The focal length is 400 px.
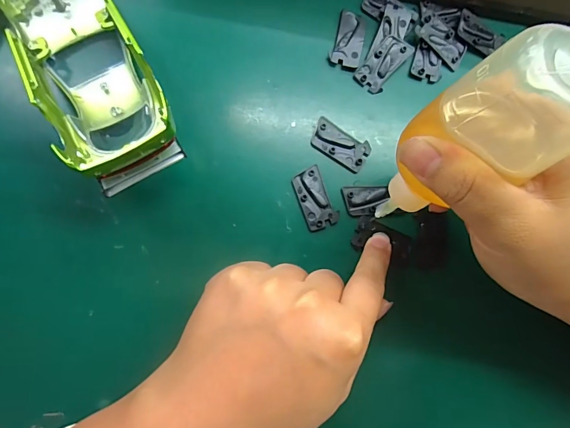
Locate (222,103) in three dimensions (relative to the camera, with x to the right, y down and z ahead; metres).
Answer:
(-0.036, -0.063, 0.228)

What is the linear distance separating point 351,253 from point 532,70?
0.130 metres

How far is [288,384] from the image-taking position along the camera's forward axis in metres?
0.154

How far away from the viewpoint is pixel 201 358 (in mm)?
162

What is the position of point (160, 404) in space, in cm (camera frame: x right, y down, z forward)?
(-5.0, 7.6, 15.9)

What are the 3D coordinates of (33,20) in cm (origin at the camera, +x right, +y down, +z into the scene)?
(-14.0, -10.8, 22.3)

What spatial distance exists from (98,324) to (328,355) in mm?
125

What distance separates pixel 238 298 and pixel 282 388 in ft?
0.127

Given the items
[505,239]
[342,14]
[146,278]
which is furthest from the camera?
[342,14]

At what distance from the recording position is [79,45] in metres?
0.226

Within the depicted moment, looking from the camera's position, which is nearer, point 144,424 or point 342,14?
point 144,424

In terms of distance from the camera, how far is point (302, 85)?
231 millimetres

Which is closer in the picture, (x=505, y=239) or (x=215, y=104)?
(x=505, y=239)

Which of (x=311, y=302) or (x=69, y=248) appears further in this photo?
(x=69, y=248)

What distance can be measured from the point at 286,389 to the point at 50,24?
233 millimetres

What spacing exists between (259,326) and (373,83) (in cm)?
15.3

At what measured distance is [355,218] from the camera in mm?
222

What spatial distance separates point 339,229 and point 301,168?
40 millimetres

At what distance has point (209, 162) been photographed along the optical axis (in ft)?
0.725

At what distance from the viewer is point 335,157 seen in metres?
0.226

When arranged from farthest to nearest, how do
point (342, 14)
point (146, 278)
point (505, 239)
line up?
point (342, 14), point (146, 278), point (505, 239)

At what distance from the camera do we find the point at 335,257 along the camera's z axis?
22.1cm

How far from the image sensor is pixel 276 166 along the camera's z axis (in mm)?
223
